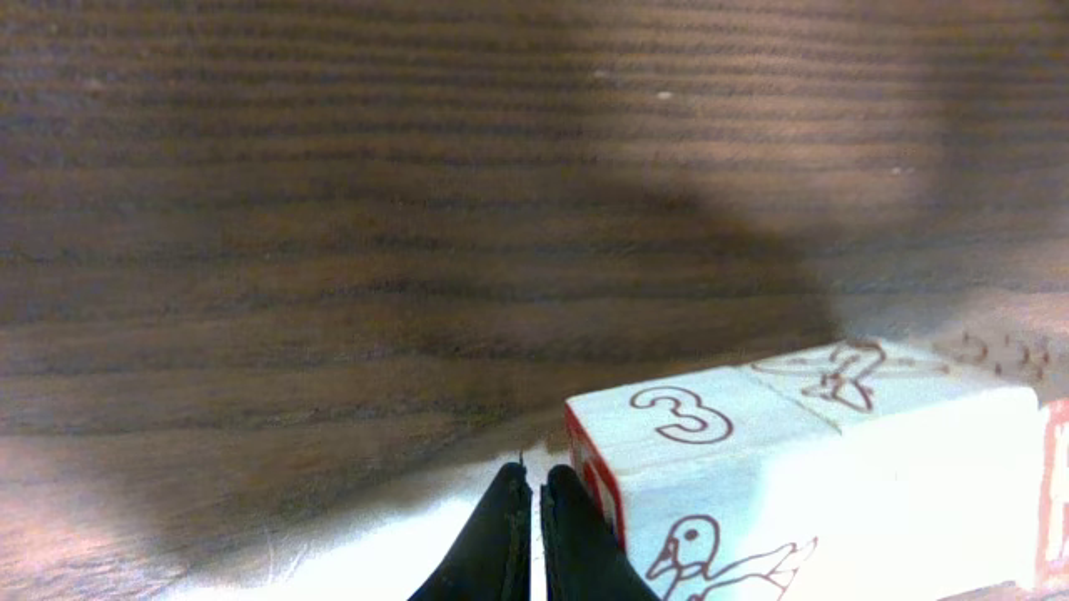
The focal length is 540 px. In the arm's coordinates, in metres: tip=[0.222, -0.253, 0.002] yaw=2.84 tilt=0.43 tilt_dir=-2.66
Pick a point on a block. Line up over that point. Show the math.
Block: at (819, 473)
Spot straight below the gripper: (516, 463)
Gap right in the picture ≈ 0.033 m
Gap up in the picture ≈ 0.013 m
Picture right, in the arm's axes = (cos(yaw), sin(yaw)) = (cos(2.84), sin(2.84)) = (-0.955, 0.297)
Picture up, in the arm's axes = (-sin(yaw), cos(yaw)) = (-0.297, -0.955)
Move = gap right * picture right + gap up * picture up = 0.033 * (-0.955, 0.297) + 0.013 * (-0.297, -0.955) = (-0.035, -0.003) m
Target = tip + move = (0.222, -0.253) + (-0.035, -0.003) = (0.187, -0.256) m
Distance to move = sqrt((-0.035)^2 + (-0.003)^2) = 0.035 m
Already lined up (within 0.02 m)? 0.035 >= 0.02, so no
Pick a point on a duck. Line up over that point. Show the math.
Duck: at (755, 578)
Spot straight below the gripper: (516, 463)
Gap right in the picture ≈ 0.025 m
Gap up in the picture ≈ -0.003 m
Picture right, in the arm's axes = (cos(yaw), sin(yaw)) = (cos(2.84), sin(2.84)) = (-0.955, 0.297)
Picture up, in the arm's axes = (-sin(yaw), cos(yaw)) = (-0.297, -0.955)
Move = gap right * picture right + gap up * picture up = 0.025 * (-0.955, 0.297) + (-0.003) * (-0.297, -0.955) = (-0.023, 0.010) m
Target = tip + move = (0.222, -0.253) + (-0.023, 0.010) = (0.199, -0.243) m
Distance to move = sqrt((-0.023)^2 + 0.010^2) = 0.025 m
Already lined up (within 0.02 m)? 0.025 >= 0.02, so no
